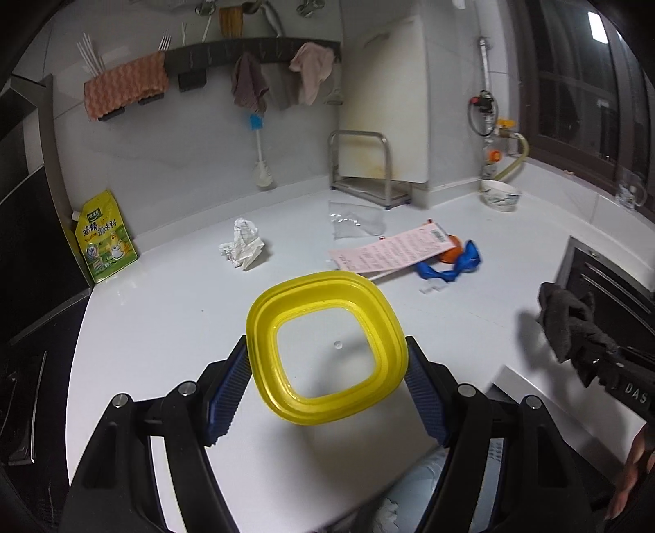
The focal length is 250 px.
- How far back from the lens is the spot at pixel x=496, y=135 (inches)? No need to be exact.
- 20 inches
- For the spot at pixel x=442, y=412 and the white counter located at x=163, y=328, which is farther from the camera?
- the white counter located at x=163, y=328
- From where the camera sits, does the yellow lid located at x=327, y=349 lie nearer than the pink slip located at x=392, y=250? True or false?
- true
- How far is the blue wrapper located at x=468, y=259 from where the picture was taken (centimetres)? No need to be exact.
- 31 centimetres
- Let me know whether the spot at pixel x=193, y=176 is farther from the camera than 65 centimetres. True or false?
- false
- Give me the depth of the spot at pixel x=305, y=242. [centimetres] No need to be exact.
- 43 centimetres
